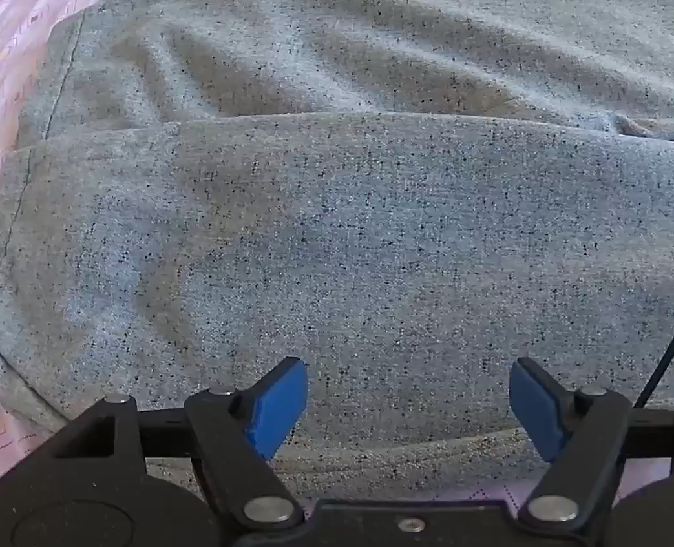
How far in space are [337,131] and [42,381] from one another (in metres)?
0.20

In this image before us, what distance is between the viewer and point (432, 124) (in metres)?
0.21

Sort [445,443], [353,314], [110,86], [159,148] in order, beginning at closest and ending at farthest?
[445,443] → [353,314] → [159,148] → [110,86]

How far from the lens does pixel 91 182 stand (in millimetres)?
250

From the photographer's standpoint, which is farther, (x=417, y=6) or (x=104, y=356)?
(x=417, y=6)

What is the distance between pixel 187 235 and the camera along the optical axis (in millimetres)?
231

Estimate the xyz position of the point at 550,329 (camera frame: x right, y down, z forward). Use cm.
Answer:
(8.9, 2.4, 18.8)

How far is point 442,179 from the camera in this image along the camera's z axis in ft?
0.69

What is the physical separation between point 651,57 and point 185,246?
0.31 metres

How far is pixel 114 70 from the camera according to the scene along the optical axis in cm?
30.3

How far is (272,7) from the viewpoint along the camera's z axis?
1.004 ft

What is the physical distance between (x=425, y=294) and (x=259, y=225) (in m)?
0.08

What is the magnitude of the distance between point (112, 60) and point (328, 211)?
23.4cm

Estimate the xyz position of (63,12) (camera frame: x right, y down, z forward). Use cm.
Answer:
(-30.7, -26.8, 40.1)

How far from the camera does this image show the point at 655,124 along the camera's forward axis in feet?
0.71

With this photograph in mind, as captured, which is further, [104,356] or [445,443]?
[104,356]

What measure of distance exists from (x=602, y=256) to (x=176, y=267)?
20.1 cm

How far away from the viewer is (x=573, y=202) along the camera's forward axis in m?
0.20

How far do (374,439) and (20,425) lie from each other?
0.19 m

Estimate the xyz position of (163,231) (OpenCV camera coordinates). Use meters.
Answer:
(-0.089, -0.020, 0.235)

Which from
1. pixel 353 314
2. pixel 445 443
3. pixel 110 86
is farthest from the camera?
pixel 110 86

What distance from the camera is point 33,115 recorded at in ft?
0.99

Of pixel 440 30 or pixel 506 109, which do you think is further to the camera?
pixel 440 30
